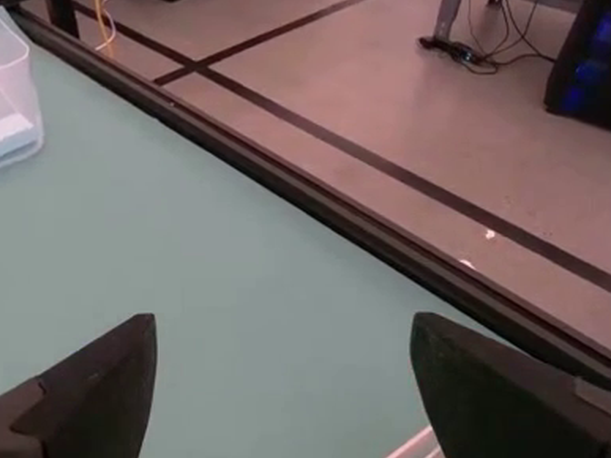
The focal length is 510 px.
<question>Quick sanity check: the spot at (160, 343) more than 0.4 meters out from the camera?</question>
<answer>No.</answer>
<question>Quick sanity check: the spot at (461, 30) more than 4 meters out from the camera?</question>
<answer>No.</answer>
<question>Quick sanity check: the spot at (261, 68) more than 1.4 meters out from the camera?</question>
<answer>Yes.</answer>
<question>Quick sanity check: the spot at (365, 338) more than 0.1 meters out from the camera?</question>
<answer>Yes.</answer>
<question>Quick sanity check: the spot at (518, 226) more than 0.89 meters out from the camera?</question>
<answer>Yes.</answer>
